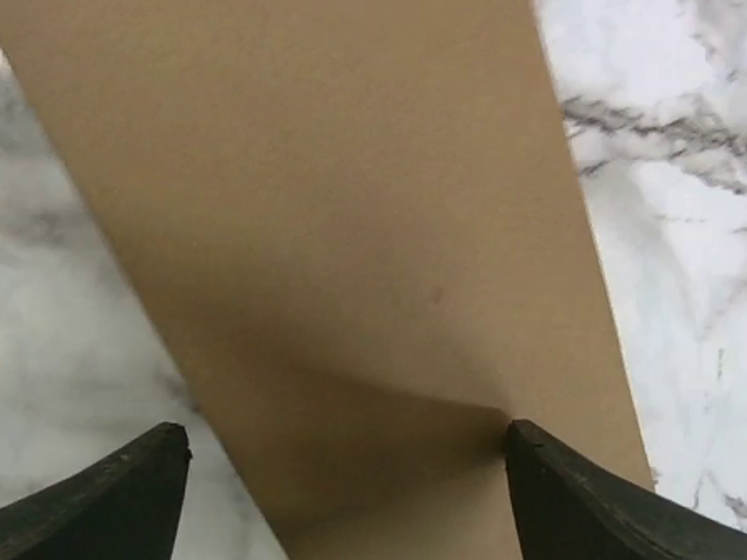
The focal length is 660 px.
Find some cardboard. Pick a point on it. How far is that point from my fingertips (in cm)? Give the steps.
Where the fingertips would meet: pixel (342, 436), depth ~ 14.9 cm
Cardboard: pixel (307, 137), depth ~ 11.8 cm
Forward = object depth - fingertip depth = 11.8 - 14.9 = -3.1 cm
Right of the fingertips ~ -0.5 cm
Down from the fingertips ~ -5.8 cm
Distance = sqrt(forward**2 + right**2 + down**2) = sqrt((-3.1)**2 + (-0.5)**2 + (-5.8)**2) = 6.6 cm
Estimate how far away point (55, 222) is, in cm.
15.4
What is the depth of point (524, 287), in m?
0.141
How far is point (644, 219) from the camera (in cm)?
21.2
